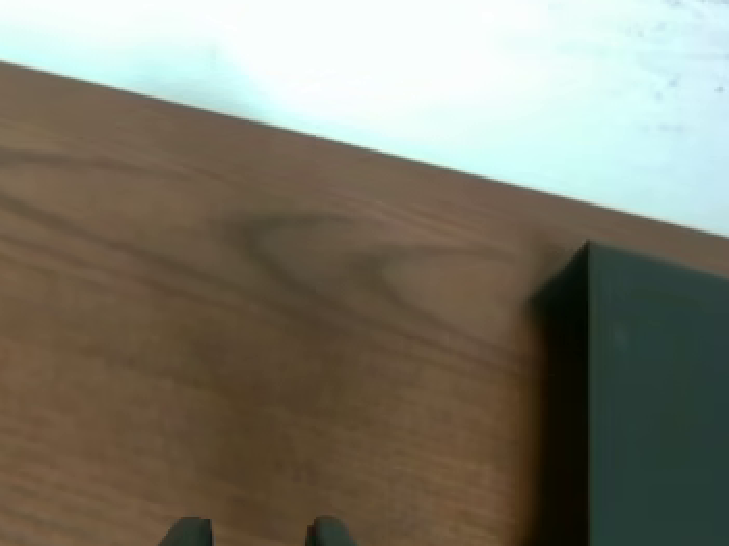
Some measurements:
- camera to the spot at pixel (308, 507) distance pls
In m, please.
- 0.357 meters
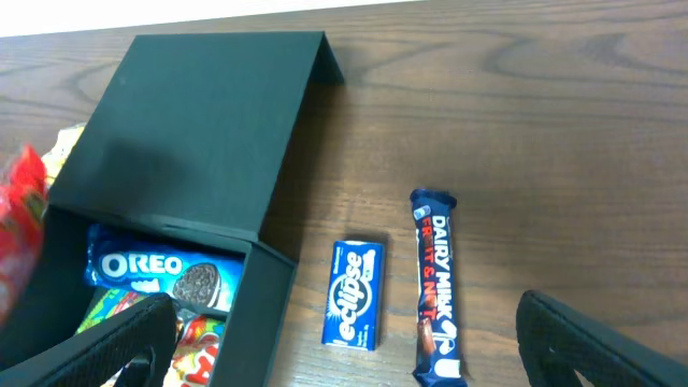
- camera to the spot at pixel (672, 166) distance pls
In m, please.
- 0.262 meters
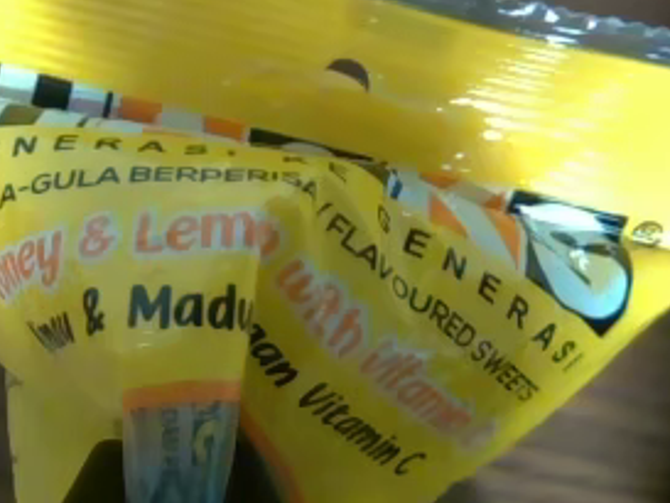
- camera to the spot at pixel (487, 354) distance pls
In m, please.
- 0.108 meters
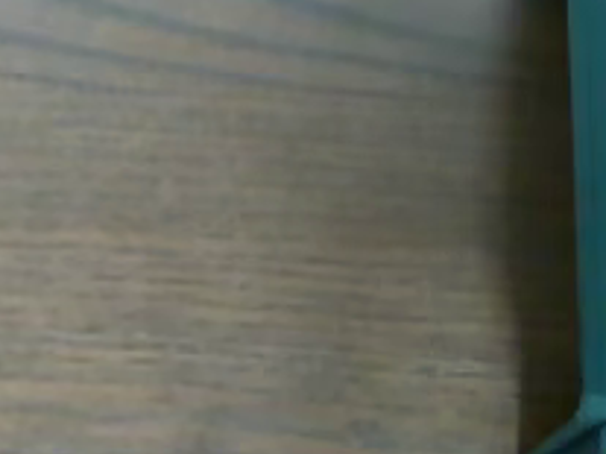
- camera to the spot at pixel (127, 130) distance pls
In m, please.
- 0.328 meters
